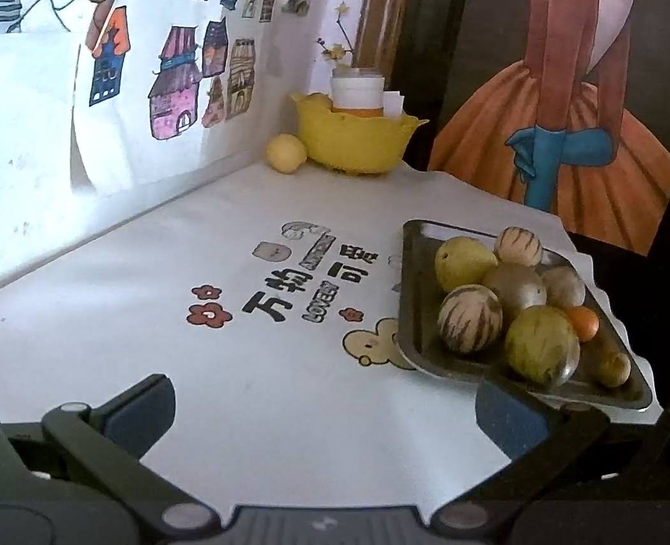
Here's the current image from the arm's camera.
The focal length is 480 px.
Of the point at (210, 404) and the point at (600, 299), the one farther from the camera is the point at (600, 299).
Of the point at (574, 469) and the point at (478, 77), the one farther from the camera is the point at (478, 77).
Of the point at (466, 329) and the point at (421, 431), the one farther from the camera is the point at (466, 329).
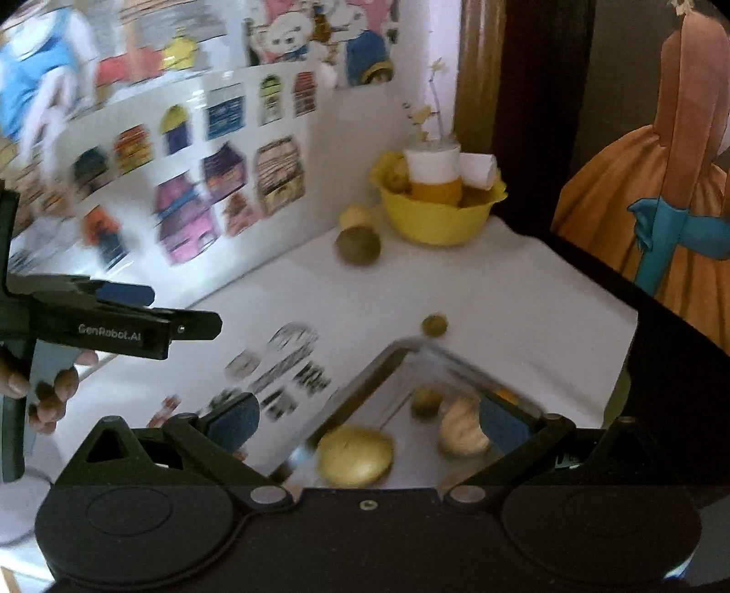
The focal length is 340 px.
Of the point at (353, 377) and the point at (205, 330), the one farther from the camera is the point at (353, 377).
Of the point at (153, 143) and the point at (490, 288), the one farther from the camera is the point at (490, 288).
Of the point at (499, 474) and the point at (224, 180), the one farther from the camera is the point at (224, 180).
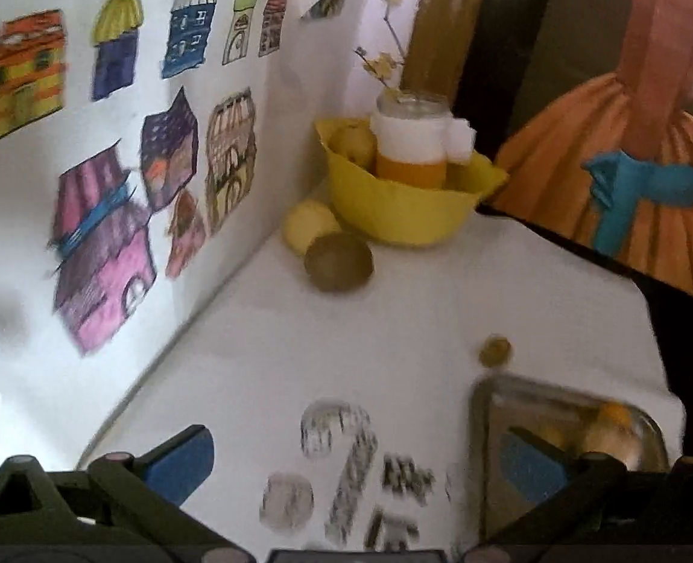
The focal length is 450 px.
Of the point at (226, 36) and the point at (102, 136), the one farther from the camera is the point at (226, 36).
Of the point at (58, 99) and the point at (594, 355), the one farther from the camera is the point at (594, 355).
